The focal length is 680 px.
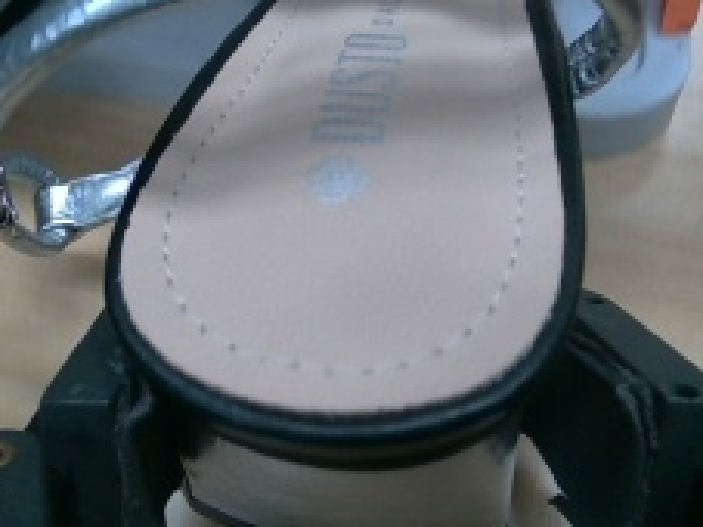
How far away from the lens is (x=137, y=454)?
65 millimetres

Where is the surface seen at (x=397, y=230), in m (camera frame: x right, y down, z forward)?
(0.004, -0.003, 0.068)

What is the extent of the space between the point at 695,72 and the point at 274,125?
13.2 cm

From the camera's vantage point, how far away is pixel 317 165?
0.074 m

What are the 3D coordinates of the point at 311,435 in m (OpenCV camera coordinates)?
(-0.004, 0.015, 0.056)

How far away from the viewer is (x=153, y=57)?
168 mm

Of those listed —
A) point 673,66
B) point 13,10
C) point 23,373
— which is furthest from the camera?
point 13,10

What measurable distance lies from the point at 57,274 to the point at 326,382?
104 mm

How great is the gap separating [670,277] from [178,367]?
108mm

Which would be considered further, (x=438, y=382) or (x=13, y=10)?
(x=13, y=10)

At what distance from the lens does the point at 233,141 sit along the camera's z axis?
77 mm

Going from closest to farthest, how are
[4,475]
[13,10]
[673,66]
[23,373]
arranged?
1. [4,475]
2. [23,373]
3. [673,66]
4. [13,10]

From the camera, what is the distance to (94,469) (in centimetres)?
6.1

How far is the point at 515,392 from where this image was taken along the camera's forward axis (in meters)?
0.058

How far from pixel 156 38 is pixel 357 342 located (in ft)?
0.458

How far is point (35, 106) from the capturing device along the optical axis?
0.174m

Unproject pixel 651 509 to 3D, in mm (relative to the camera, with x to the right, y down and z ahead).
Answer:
(29, 24, 68)

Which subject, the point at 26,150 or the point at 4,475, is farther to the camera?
the point at 26,150

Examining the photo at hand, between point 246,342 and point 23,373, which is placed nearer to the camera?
point 246,342

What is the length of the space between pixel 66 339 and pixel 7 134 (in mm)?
69

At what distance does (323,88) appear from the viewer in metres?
0.082

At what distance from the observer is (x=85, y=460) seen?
0.200ft
